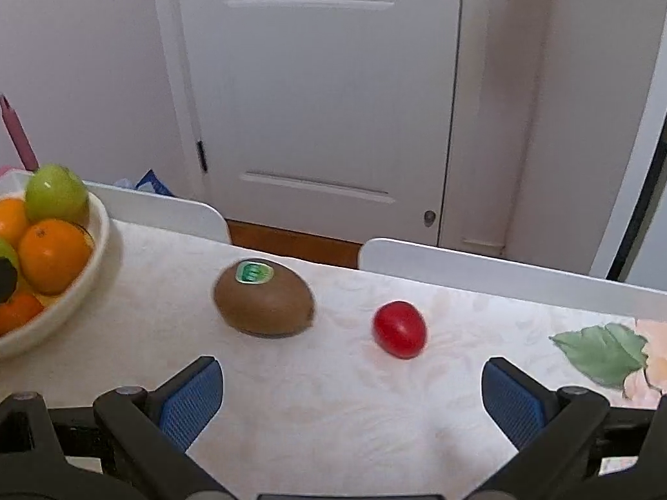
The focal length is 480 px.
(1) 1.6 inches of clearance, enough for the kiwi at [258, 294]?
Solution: No.
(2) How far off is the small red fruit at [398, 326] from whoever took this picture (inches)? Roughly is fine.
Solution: About 11 inches.
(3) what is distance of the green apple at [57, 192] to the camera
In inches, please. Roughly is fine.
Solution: About 13 inches.
